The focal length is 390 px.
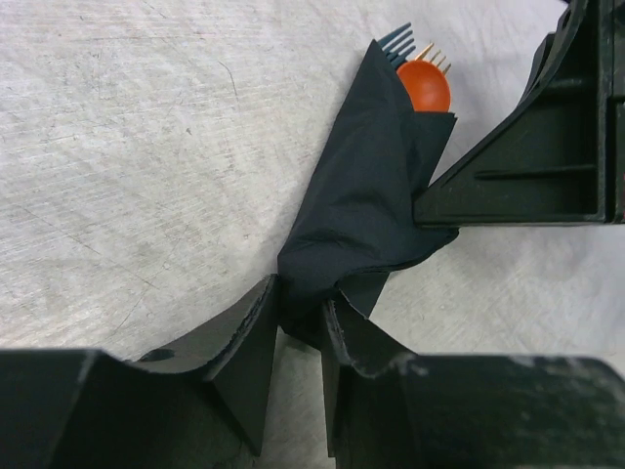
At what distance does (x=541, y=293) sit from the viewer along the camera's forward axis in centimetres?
25.4

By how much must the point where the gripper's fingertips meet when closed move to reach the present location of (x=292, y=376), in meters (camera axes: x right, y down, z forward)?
(-0.002, 0.036, -0.002)

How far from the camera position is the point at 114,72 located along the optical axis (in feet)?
0.490

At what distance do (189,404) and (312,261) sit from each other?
0.099 metres

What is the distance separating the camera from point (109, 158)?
138 mm

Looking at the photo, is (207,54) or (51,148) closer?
(51,148)

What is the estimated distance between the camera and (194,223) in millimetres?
147

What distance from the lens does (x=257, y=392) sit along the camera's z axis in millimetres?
93

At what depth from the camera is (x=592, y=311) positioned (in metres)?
0.281

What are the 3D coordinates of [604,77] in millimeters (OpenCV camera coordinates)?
(122, -67, 158)

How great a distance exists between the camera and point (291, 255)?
15.0 centimetres

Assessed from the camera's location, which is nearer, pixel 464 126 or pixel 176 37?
pixel 176 37

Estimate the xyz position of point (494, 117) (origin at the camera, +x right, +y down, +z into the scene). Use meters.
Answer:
(0.145, -0.095, 0.300)

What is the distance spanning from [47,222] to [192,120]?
6.9 centimetres

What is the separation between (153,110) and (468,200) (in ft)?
0.484

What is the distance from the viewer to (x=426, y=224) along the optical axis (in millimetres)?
195

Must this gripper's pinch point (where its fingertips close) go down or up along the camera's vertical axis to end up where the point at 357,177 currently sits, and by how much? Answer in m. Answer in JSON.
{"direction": "up", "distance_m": 0.044}

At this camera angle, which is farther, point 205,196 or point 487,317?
point 487,317

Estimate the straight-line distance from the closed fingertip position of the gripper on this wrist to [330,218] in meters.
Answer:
0.029

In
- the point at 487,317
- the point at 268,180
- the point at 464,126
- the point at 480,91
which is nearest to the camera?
the point at 268,180

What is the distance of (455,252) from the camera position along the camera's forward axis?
0.221 metres

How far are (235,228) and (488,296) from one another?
15.6 cm

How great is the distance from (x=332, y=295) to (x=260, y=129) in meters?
0.094

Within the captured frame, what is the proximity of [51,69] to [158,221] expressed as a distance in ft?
0.219

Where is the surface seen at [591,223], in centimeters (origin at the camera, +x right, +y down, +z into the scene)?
(12.4, -0.7, 16.7)

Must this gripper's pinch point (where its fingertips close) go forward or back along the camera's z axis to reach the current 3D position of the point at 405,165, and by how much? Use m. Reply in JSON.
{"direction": "forward", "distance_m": 0.045}

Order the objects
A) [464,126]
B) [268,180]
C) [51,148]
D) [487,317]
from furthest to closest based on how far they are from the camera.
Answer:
[464,126] → [487,317] → [268,180] → [51,148]
